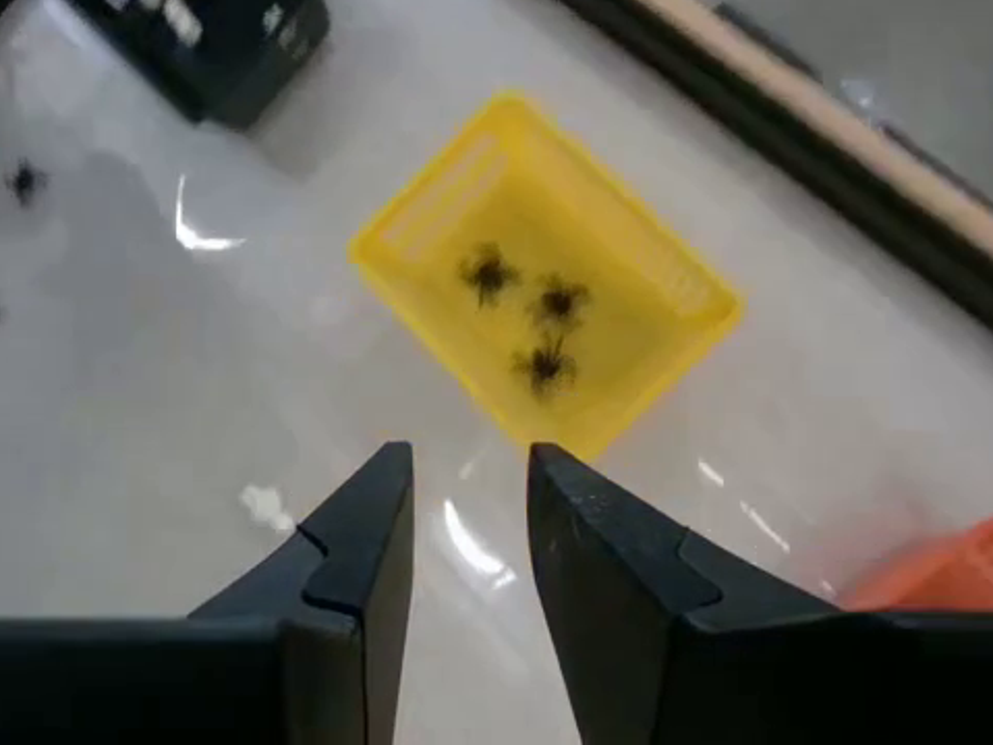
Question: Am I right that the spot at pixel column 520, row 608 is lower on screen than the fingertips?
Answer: Yes.

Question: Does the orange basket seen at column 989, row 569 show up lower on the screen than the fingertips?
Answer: Yes.

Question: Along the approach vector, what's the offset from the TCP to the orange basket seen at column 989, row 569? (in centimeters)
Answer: About 13.9 cm.

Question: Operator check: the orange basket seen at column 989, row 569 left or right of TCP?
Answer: Right.

